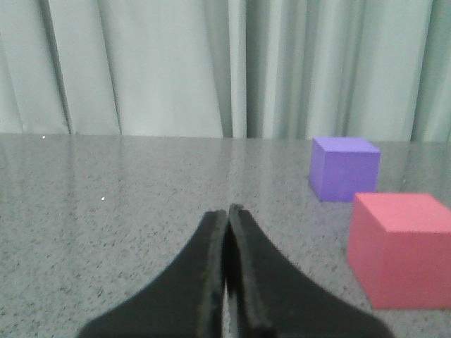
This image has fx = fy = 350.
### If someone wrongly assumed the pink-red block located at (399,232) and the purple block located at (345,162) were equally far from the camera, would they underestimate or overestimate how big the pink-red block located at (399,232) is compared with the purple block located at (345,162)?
overestimate

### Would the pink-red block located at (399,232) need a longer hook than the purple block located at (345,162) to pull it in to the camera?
no

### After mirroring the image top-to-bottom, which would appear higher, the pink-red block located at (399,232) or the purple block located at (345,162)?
the pink-red block

